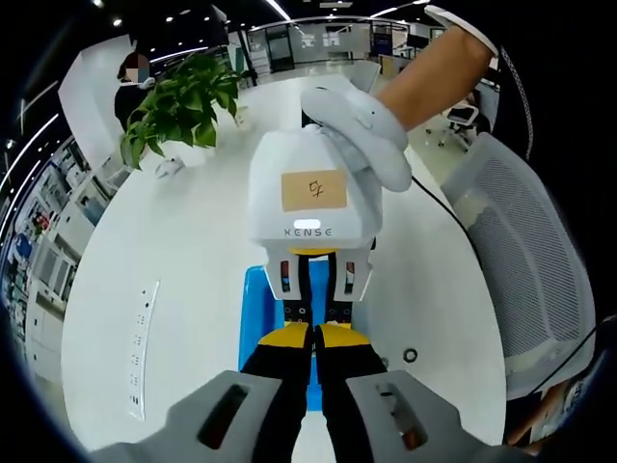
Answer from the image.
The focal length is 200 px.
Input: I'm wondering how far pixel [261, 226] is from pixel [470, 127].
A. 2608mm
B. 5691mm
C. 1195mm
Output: A
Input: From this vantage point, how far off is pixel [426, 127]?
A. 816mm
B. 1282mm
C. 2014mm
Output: C
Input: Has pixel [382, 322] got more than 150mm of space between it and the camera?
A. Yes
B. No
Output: A
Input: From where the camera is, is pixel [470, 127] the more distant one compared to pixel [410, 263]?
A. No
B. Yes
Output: B
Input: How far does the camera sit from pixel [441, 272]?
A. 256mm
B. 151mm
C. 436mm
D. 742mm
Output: A
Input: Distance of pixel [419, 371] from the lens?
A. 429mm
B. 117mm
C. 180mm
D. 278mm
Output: C
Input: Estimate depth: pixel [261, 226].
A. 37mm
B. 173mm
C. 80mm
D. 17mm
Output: C
